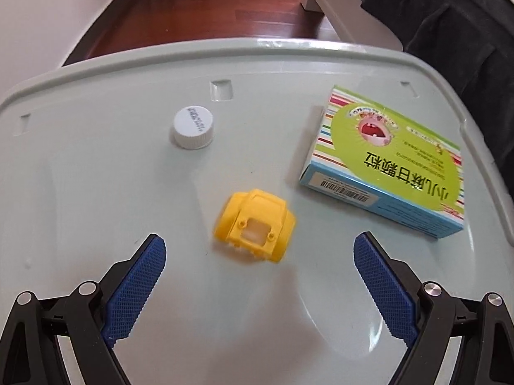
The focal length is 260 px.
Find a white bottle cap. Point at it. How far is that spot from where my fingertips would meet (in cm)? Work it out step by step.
Where the fingertips would meet: at (260, 236), depth: about 13.1 cm
White bottle cap: at (193, 128), depth: about 17.9 cm
Forward = object depth - fingertip depth = 17.9 - 13.1 = 4.8 cm
Right of the fingertips: about -4.9 cm
Down from the fingertips: about -6.5 cm
Distance = sqrt(forward^2 + right^2 + down^2) = sqrt(4.8^2 + (-4.9)^2 + (-6.5)^2) = 9.4 cm
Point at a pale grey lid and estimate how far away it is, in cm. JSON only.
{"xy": [93, 215], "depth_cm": 15.3}
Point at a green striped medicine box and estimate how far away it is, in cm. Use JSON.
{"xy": [386, 165], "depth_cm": 16.6}
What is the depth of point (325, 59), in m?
0.27
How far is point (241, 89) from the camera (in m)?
0.23
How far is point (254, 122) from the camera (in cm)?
21.0
